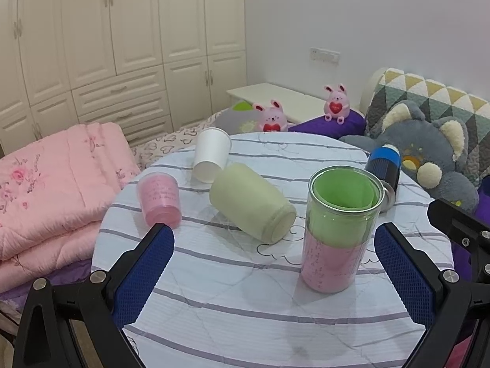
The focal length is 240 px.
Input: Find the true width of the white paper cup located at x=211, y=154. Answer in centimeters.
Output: 6.2 centimeters
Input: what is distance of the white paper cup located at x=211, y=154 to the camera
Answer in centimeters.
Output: 40.4 centimeters
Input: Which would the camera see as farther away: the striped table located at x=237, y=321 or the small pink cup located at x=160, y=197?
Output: the small pink cup
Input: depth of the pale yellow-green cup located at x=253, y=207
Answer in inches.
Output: 11.4 inches
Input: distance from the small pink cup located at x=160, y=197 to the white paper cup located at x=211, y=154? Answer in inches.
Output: 5.0 inches
